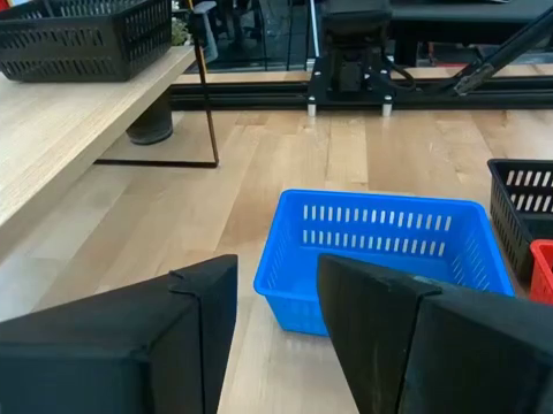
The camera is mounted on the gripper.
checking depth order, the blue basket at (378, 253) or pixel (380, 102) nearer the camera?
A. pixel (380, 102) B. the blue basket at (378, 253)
B
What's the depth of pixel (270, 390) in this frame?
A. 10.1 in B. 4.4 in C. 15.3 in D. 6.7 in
A
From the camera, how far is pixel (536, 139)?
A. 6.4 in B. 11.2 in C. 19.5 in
C
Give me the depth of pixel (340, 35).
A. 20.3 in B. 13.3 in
A
